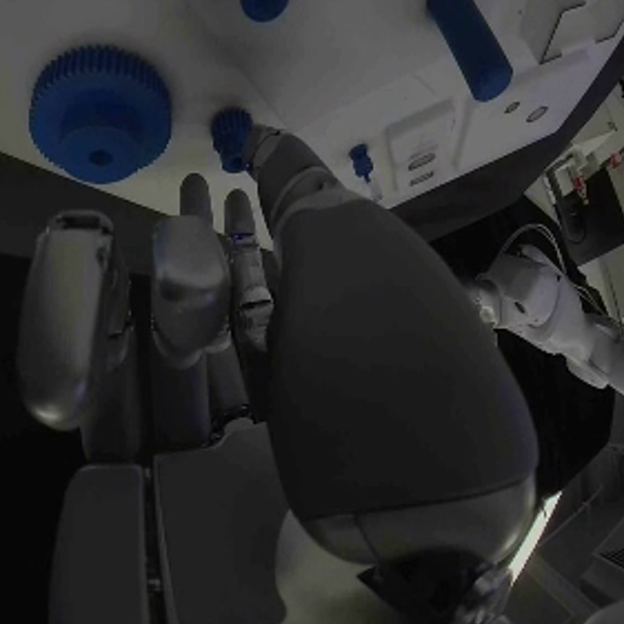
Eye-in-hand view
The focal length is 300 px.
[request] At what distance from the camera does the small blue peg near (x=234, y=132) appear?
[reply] 12.7 cm
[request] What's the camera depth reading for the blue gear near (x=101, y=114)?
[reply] 8.2 cm
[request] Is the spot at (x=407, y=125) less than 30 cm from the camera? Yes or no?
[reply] Yes
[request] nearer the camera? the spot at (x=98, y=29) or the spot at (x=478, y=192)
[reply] The spot at (x=98, y=29)
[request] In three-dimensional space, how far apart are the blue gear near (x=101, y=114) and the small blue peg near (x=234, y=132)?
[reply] 6.2 cm
